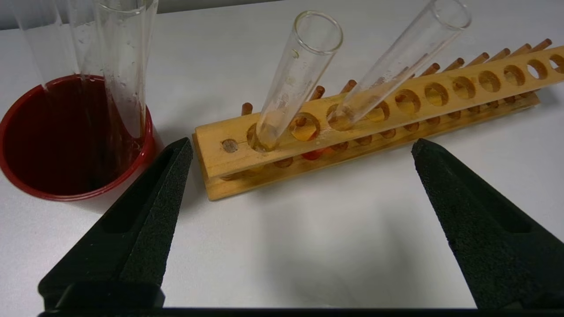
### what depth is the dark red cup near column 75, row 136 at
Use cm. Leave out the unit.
20.0

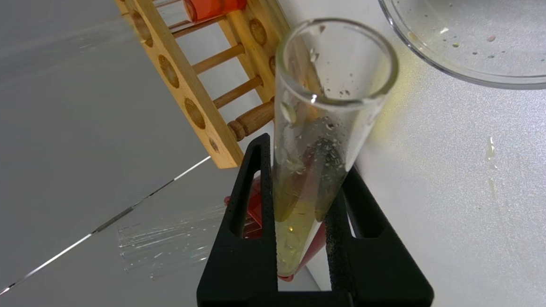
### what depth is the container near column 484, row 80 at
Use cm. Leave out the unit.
9.9

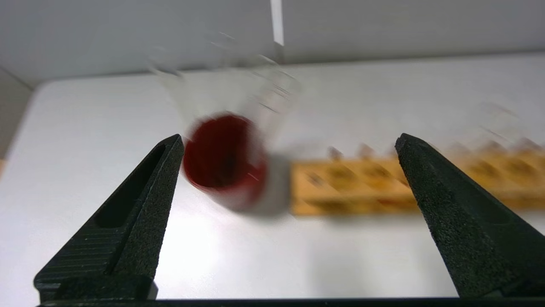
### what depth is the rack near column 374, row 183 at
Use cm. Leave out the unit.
23.3

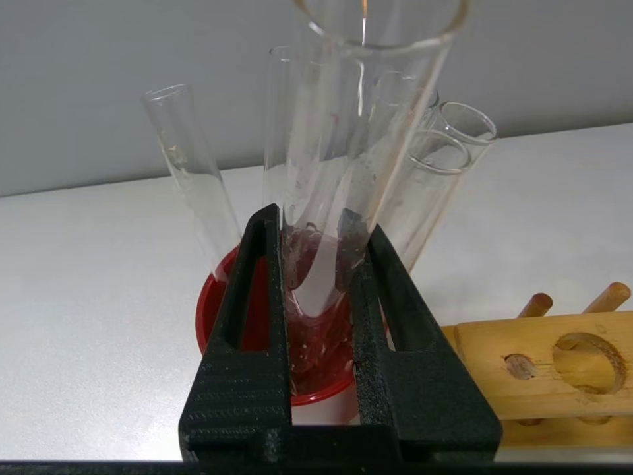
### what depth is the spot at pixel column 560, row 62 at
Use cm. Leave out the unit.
30.9

